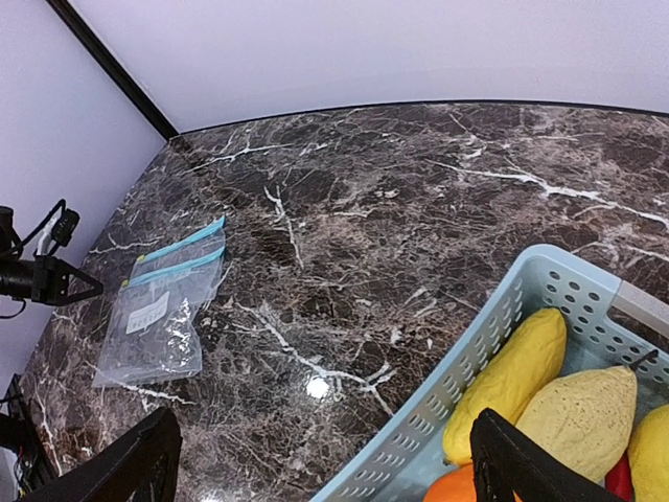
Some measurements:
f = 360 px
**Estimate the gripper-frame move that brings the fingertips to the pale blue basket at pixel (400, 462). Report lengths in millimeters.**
52 millimeters right, 136 millimeters down, 69 millimeters forward

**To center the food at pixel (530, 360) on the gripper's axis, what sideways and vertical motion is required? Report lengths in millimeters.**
128 millimeters right, 56 millimeters down

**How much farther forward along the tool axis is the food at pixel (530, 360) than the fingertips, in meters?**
0.082 meters

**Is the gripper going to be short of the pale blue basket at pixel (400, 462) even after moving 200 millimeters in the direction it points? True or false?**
false

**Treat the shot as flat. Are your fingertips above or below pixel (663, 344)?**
below

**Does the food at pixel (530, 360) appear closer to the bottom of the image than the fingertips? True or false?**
false

